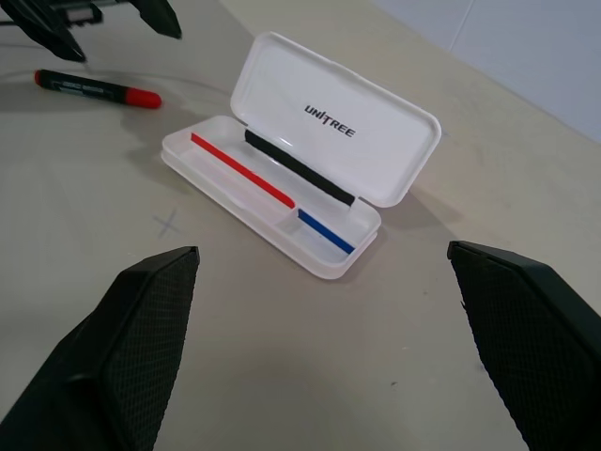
Prompt: Let me know the depth of the spot at pixel 264,117. Answer in cm.
Response: About 34.3cm

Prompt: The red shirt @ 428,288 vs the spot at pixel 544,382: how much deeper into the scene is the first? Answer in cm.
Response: Red shirt not visible

Prompt: I need the depth offset of the spot at pixel 125,168 relative to the spot at pixel 571,319, please. Answer in cm.
Response: About 27.6cm

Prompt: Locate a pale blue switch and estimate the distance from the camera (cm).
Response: Can't see any pale blue switch

